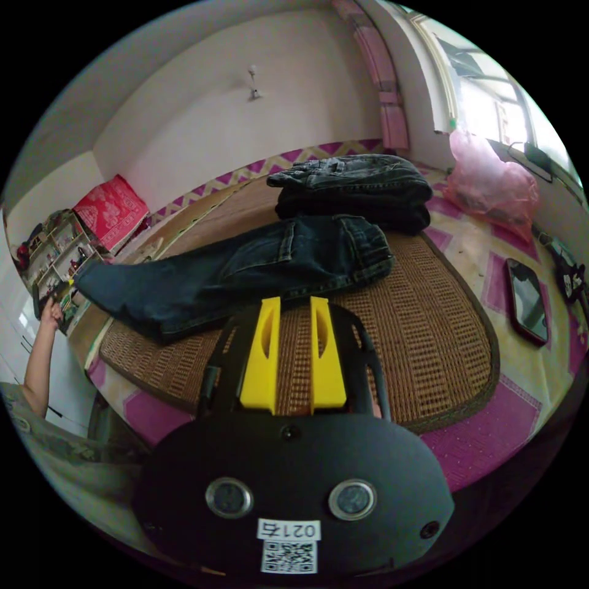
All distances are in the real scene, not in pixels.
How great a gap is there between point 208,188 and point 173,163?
0.719m

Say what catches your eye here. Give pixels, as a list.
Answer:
- pink plastic bag (491, 184)
- phone (527, 300)
- blue jeans (257, 264)
- patterned sheet (478, 442)

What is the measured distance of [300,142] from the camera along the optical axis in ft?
5.218

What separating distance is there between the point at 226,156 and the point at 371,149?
1.827 m

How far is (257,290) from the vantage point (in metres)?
0.318

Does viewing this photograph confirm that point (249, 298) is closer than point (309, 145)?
Yes

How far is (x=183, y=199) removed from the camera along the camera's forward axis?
210.2 cm

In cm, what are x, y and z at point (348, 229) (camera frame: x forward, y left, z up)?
(32.0, -10.5, 13.7)

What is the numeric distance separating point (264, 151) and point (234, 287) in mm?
2259

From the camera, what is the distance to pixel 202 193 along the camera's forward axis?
6.777ft

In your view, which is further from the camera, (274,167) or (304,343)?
(274,167)

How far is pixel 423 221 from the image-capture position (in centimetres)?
36.3

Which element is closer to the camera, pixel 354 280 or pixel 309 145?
pixel 354 280

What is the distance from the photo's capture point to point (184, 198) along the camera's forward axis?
210.0 cm

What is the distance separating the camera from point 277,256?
33.6 centimetres

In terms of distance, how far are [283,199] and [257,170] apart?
1955 millimetres

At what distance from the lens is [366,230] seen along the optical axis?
29.6 centimetres

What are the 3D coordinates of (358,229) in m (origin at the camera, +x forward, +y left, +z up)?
(0.306, -0.122, 0.131)
